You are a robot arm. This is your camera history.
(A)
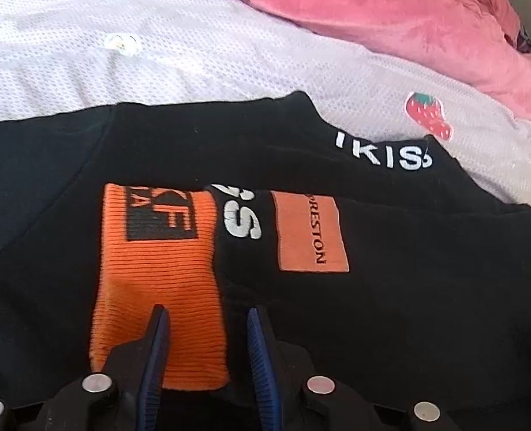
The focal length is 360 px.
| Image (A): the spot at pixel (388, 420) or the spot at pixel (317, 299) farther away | The spot at pixel (317, 299). |
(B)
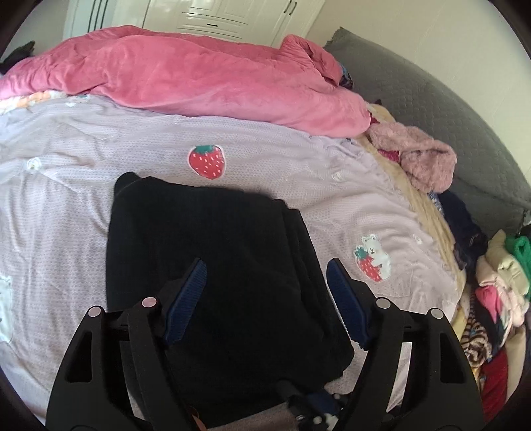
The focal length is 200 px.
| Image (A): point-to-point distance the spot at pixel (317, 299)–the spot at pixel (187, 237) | 0.067 meters. |
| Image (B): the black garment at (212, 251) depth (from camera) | 0.192 meters. |
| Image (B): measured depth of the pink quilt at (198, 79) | 0.315 meters. |
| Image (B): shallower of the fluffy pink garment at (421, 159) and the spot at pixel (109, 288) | The spot at pixel (109, 288). |
